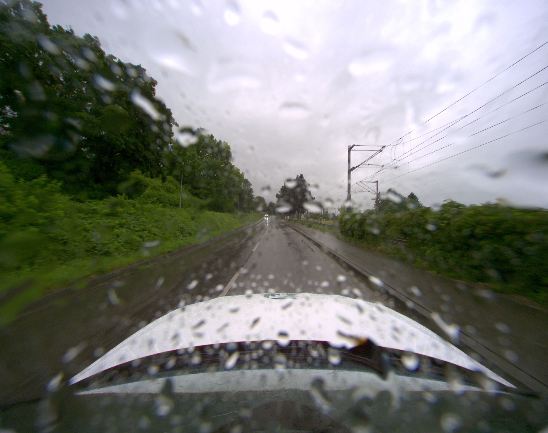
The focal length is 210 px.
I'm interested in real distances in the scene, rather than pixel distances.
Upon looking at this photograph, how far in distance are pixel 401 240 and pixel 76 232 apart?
34.4 feet

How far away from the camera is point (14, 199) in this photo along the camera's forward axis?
507cm

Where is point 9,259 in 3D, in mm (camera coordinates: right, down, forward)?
(-5658, 926, 4322)

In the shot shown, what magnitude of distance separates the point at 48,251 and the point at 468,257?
31.8 ft

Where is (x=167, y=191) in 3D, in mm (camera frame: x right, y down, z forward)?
(-14212, -3012, 26494)

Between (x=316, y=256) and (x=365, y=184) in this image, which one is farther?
(x=365, y=184)

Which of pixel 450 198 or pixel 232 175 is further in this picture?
pixel 232 175

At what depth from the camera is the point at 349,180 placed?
623 inches

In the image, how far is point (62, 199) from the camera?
6.09 meters

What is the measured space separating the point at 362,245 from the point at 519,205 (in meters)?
5.65

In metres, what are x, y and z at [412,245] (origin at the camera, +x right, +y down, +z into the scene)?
(4.04, 0.89, 6.14)

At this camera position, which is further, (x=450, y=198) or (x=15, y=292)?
(x=450, y=198)

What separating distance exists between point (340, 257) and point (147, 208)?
990 cm

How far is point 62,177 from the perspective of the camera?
43.7ft

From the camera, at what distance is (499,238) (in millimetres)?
3594

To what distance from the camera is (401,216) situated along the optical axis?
281 inches

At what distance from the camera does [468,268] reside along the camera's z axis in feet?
13.9

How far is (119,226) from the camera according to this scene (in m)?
7.78

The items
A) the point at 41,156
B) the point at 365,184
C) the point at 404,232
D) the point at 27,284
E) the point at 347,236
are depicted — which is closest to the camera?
the point at 27,284

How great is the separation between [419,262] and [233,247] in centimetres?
785

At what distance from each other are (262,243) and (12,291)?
9.20m

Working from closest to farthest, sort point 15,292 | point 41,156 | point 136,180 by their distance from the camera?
1. point 15,292
2. point 41,156
3. point 136,180

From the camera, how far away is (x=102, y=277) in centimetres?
505
